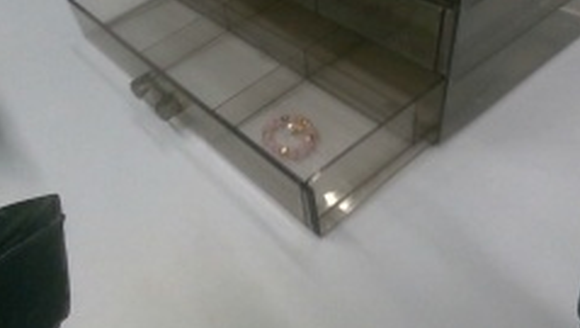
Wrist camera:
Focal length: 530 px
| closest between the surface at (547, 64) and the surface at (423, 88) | the surface at (423, 88) |
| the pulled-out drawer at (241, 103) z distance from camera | 27 cm |
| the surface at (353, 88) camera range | 27 cm |
